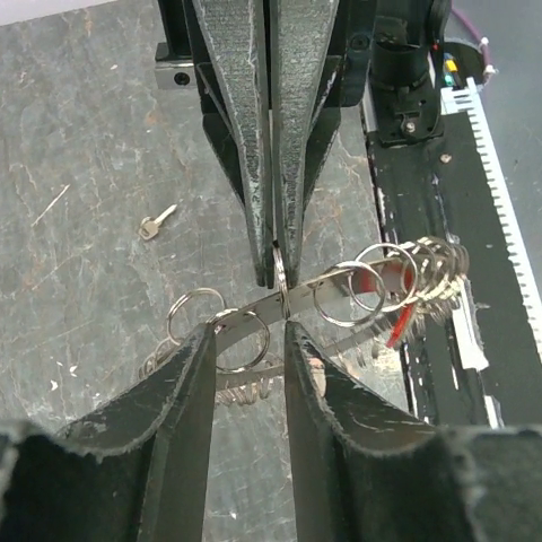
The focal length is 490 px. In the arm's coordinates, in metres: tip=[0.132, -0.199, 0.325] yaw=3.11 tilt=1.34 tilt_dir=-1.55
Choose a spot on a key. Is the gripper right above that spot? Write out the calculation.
Key: pixel (151, 225)
Spot straight below the gripper: (334, 444)
Error right in the image ≈ -0.190 m
Error up in the image ≈ 0.246 m
Image right, in the arm's axes = (cos(yaw), sin(yaw)) = (cos(3.11), sin(3.11)) = (-1.000, 0.032)
Image up, in the arm's axes = (-sin(yaw), cos(yaw)) = (-0.032, -1.000)
Move = error right × image right + error up × image up = -0.190 × (-1.000, 0.032) + 0.246 × (-0.032, -1.000) = (0.182, -0.252) m
Goal = tip + move = (0.132, -0.199) + (0.182, -0.252) = (0.314, -0.451) m
Distance to move = √(0.182² + (-0.252)²) = 0.311 m
Lined up (within 0.02 m)? 0.311 ≥ 0.02, so no
